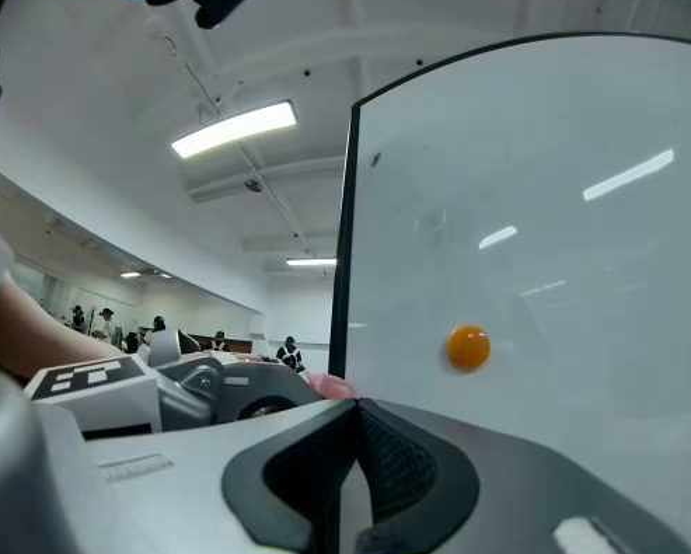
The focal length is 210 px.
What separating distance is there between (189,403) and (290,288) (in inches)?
209.43

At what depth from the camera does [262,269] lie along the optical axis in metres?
5.136

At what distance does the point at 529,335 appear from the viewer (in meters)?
0.112

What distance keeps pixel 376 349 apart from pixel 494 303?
10.5cm

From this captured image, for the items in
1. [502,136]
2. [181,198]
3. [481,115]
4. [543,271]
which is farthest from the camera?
[181,198]

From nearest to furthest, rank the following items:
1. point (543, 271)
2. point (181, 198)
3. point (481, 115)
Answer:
1. point (543, 271)
2. point (481, 115)
3. point (181, 198)

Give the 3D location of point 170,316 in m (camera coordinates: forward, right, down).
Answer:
(4.561, -4.526, 0.916)

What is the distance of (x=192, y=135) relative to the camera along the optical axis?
1.445 metres

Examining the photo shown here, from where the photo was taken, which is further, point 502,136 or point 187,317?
point 187,317

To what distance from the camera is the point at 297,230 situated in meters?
3.882

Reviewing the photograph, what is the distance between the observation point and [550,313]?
107 millimetres

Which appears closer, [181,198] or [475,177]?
[475,177]

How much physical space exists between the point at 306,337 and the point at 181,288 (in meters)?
3.672

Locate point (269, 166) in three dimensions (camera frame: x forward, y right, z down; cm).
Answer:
(276.2, -106.3, -156.1)

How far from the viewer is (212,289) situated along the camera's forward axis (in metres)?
3.656

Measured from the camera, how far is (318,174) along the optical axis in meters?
2.728

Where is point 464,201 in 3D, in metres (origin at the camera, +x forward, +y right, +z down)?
(0.175, 0.108, -0.072)

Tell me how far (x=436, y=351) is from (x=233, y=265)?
4.747 metres

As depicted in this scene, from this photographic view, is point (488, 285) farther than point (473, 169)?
No

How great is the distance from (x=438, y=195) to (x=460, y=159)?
0.052m

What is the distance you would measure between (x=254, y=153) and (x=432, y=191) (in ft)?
10.155

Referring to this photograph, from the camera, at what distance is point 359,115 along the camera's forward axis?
1.137 ft

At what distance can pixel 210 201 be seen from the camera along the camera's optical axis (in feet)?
10.768
